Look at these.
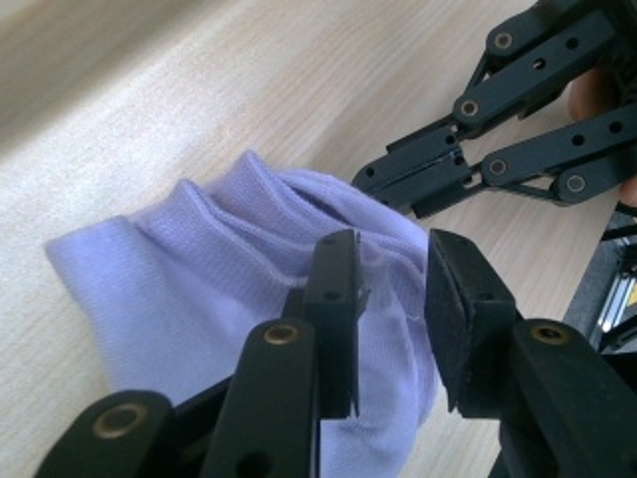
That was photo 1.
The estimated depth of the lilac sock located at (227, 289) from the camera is 11 centimeters.
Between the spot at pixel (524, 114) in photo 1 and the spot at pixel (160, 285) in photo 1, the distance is 14 centimeters.
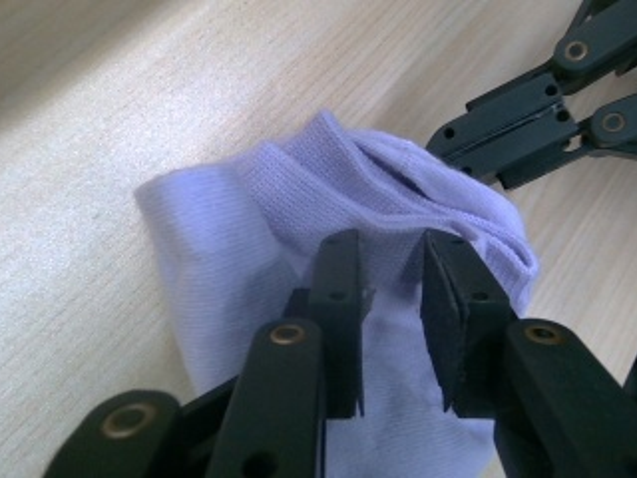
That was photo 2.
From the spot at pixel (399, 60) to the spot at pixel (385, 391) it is 10 centimeters.
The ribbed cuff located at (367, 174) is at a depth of 9 centimeters.
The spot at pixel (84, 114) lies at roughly 11 centimeters from the camera.
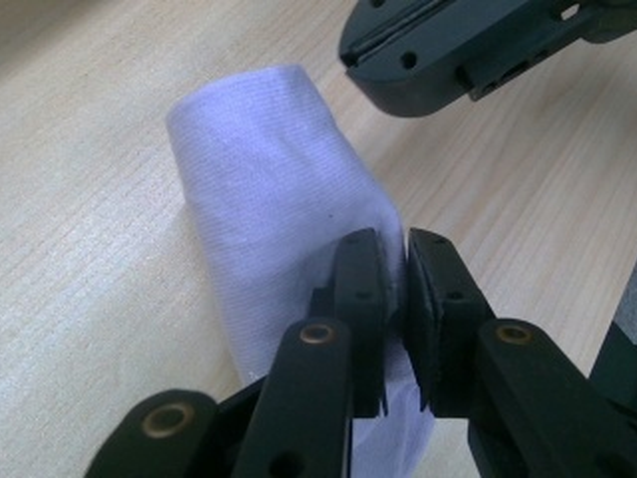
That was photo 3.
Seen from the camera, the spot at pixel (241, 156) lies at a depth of 7 centimeters.
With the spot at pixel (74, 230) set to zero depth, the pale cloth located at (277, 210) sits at -4 centimeters.
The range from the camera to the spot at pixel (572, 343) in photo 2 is 6 centimeters.
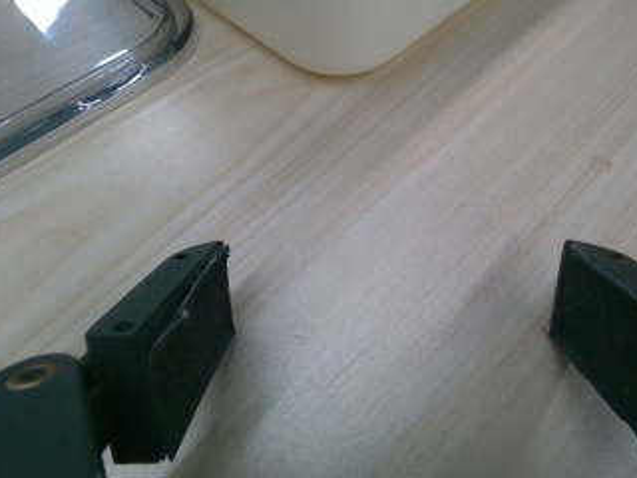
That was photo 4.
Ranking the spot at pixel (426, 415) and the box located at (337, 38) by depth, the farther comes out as the box located at (337, 38).
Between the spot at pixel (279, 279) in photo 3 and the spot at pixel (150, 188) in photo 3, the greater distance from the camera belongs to the spot at pixel (150, 188) in photo 3.
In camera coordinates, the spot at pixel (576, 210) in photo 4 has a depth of 12 centimeters.
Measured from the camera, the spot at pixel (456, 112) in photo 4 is 14 centimeters away.
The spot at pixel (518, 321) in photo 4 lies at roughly 10 centimeters from the camera.
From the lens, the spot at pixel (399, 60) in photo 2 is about 14 centimeters away.
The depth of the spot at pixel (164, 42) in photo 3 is 13 centimeters.
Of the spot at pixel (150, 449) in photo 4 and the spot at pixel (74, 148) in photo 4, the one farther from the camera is the spot at pixel (74, 148) in photo 4.
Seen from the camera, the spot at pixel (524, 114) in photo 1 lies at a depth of 16 centimeters.
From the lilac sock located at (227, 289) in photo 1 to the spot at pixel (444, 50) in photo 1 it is 15 centimeters.
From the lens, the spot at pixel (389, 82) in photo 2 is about 14 centimeters away.
